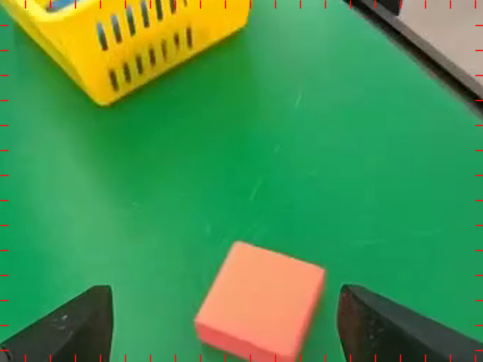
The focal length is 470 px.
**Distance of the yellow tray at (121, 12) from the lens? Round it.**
0.20 meters

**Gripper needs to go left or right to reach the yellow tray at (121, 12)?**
left

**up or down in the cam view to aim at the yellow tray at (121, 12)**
up

